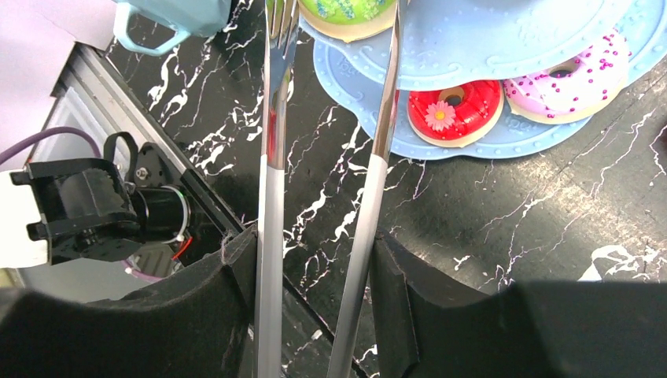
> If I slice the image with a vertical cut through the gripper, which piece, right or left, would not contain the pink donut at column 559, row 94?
left
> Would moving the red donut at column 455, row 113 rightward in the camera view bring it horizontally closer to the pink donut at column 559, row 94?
yes
